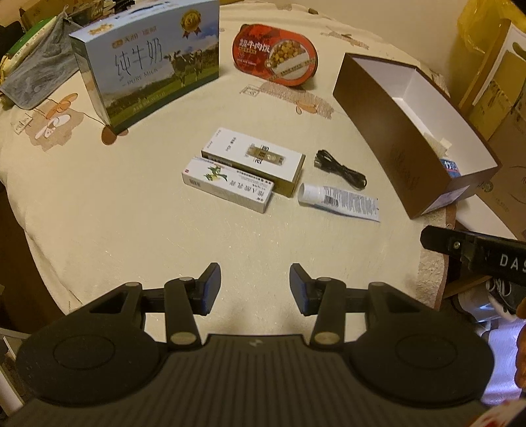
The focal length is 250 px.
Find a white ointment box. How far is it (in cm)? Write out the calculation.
Location: (228, 186)
Edges: (221, 198), (232, 168)
Size in pixels = √((232 − 221)² + (198 − 168)²) = 32 px
True size ≈ 4.6 cm
Distance = focal length × true size ÷ size in pixels = 250 × 4.6 ÷ 32 = 35.9 cm
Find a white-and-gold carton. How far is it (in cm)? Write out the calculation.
Location: (253, 159)
Edges: (208, 142), (299, 177)
Size in pixels = √((299 − 208)² + (177 − 142)²) = 97 px
True size ≈ 14.5 cm
Distance = focal length × true size ÷ size in pixels = 250 × 14.5 ÷ 97 = 37.4 cm
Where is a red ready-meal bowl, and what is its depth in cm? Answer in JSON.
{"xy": [274, 54], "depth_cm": 48.0}
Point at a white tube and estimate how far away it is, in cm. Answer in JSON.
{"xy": [340, 199], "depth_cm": 35.3}
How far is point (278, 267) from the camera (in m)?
0.308
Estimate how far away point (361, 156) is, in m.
0.424
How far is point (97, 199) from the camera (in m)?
0.335
